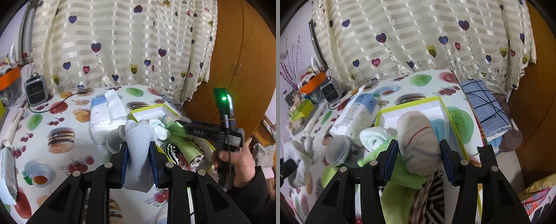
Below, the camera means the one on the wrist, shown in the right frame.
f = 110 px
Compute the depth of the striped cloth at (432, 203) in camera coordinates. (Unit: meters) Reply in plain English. Measured from the camera, the striped cloth at (432, 203) is 0.099m away.
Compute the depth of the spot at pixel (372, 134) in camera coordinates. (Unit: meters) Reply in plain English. Measured from the camera, the spot at pixel (372, 134) is 0.155m away.
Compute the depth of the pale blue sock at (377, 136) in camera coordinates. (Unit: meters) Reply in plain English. Measured from the camera, the pale blue sock at (377, 136) is 0.154m away.
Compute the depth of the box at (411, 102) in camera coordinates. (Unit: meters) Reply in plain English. Measured from the camera, the box at (411, 102) is 0.246m away.
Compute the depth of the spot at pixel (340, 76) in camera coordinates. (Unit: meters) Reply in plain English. Measured from the camera, the spot at pixel (340, 76) is 0.514m away.
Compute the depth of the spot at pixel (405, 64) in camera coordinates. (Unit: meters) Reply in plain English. Measured from the camera, the spot at pixel (405, 64) is 0.555m away.
